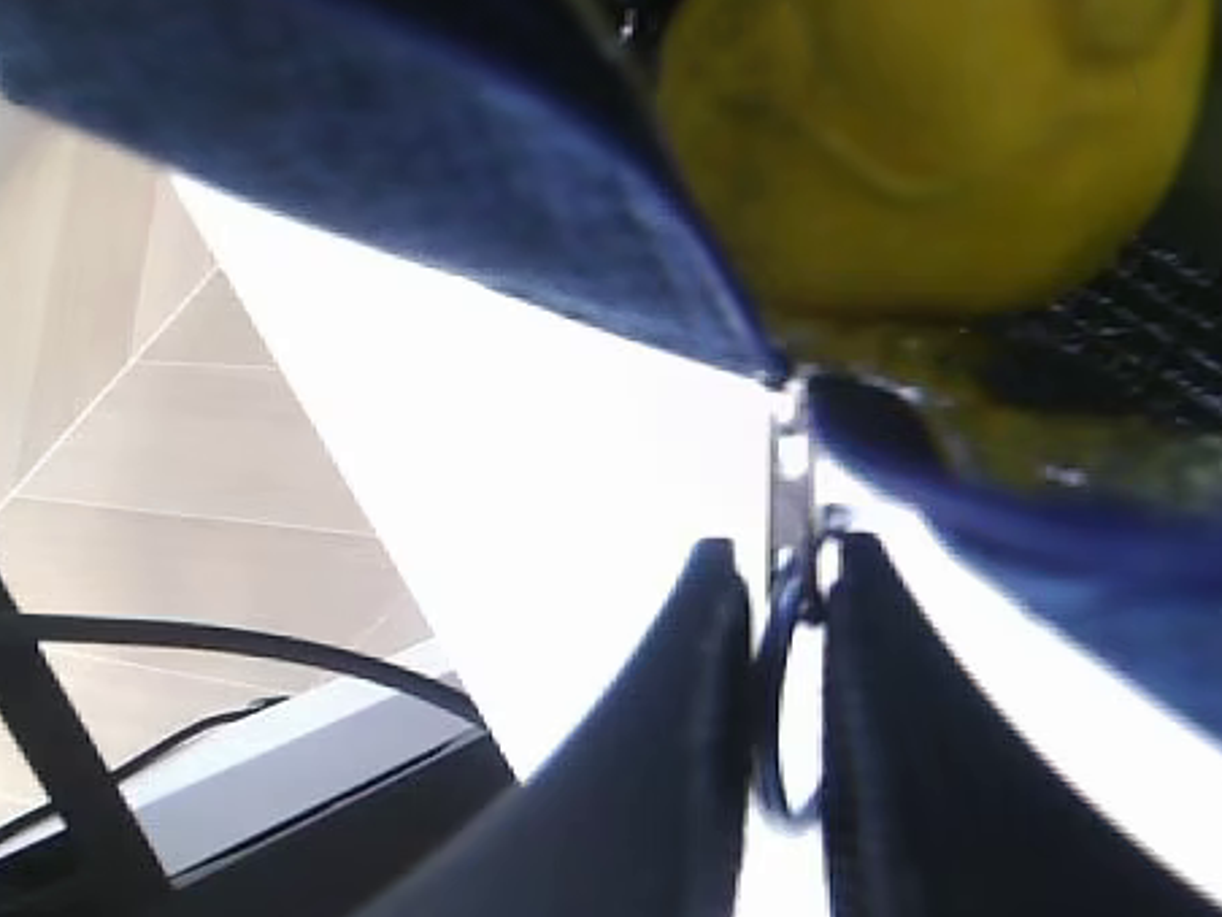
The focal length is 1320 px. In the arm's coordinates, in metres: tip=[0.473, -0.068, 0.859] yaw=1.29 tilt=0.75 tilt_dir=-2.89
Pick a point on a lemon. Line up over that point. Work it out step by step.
Lemon: pixel (928, 50)
Going straight down, the gripper lands at: (1036, 620)
Offset right in the image ~ 0.016 m (as if seen from straight overhead; perspective puts the point's pixel left of the landing spot)
Offset up in the image ~ 0.053 m
Image right, in the arm's axes = (cos(yaw), sin(yaw)) = (cos(1.29), sin(1.29)) = (0.277, 0.961)
Image up, in the arm's axes = (-sin(yaw), cos(yaw)) = (-0.961, 0.277)
Move = offset right * image right + offset up * image up = 0.016 * (0.277, 0.961) + 0.053 * (-0.961, 0.277) = (-0.047, 0.030) m
Goal = tip + move = (0.473, -0.068) + (-0.047, 0.030) = (0.426, -0.038) m
Distance to move = sqrt((-0.047)**2 + 0.030**2) = 0.056 m
Lined up to begin with (within 0.02 m)? 0.056 >= 0.02, so no
